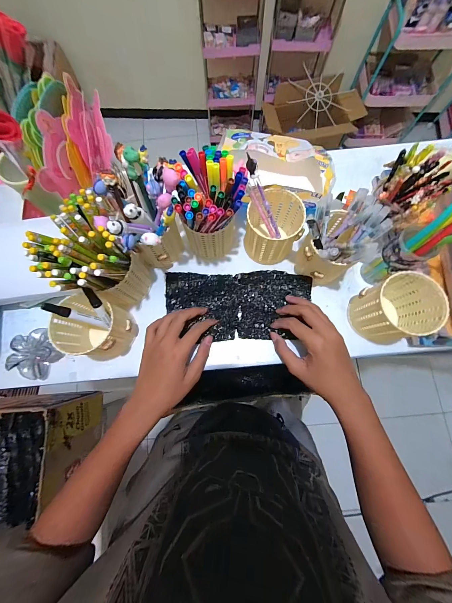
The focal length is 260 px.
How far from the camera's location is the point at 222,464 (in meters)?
0.405

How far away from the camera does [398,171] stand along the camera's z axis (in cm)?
32.5

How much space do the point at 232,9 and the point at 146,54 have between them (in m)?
0.640

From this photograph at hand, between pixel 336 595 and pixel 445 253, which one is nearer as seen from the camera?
pixel 336 595

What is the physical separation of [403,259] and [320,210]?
12.8cm

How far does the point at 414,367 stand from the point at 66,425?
175.1 cm

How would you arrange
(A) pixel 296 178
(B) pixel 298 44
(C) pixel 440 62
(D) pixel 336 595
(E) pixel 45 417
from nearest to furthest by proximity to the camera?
(D) pixel 336 595, (A) pixel 296 178, (E) pixel 45 417, (B) pixel 298 44, (C) pixel 440 62

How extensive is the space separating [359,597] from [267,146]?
1.876 ft

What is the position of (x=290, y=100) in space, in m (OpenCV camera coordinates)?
(0.353, -1.113, 1.378)

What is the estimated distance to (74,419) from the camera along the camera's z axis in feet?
2.003

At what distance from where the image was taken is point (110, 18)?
133.6 centimetres

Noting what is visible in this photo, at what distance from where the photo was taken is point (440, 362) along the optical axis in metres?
1.437

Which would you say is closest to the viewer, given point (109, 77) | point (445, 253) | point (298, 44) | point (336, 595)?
point (336, 595)

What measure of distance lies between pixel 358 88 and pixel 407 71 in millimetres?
243

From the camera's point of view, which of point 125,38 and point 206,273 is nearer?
point 206,273

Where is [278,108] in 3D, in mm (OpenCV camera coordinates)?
(297, -1098, 1414)

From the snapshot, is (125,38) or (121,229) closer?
(121,229)

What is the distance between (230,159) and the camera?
0.320m

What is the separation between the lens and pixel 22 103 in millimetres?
294

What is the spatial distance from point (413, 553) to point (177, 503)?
0.982 ft

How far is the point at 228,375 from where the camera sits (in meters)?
0.772

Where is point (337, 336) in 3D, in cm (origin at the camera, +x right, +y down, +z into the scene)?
(16.3, 5.1, 37.9)

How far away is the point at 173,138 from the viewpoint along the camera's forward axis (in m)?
1.880
